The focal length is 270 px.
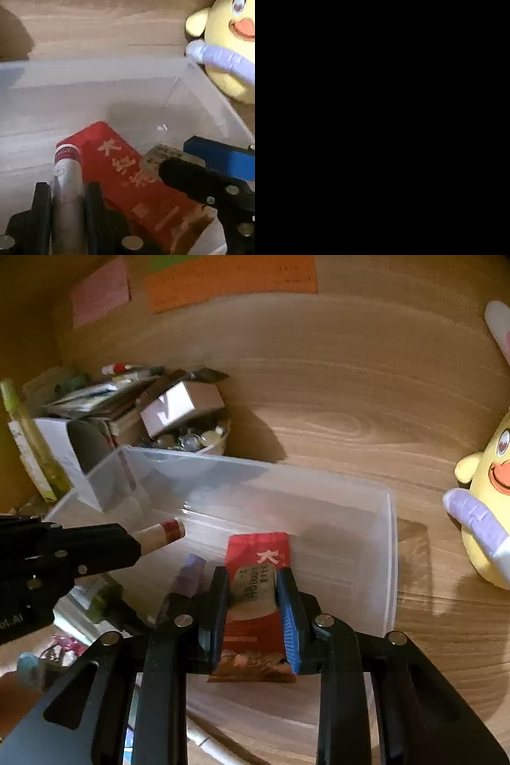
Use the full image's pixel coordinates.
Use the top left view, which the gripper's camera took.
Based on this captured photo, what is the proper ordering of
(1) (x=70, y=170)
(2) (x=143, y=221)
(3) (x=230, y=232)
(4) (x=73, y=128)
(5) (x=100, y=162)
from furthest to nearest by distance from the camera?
(4) (x=73, y=128) → (5) (x=100, y=162) → (2) (x=143, y=221) → (1) (x=70, y=170) → (3) (x=230, y=232)

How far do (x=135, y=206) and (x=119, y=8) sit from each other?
241 millimetres

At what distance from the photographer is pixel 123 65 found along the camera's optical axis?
0.206 m

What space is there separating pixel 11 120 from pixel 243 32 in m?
0.281

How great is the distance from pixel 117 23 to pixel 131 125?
5.83 inches

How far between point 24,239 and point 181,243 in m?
0.124

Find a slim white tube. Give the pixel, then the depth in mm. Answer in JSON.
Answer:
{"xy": [67, 190], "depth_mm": 116}

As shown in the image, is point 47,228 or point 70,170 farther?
point 70,170

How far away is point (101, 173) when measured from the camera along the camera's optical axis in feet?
0.691

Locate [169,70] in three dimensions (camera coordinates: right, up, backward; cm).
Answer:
(3.9, 5.0, -24.1)

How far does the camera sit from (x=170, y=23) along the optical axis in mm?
378

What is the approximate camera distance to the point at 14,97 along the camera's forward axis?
0.183 m

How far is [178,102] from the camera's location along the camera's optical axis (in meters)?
0.265

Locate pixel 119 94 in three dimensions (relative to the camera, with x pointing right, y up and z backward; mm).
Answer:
(-7, 28, -235)

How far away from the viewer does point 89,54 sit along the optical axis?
348 millimetres

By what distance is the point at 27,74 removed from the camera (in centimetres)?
17.0

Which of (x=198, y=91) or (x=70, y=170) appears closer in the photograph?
(x=70, y=170)

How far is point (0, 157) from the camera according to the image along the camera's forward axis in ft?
0.643
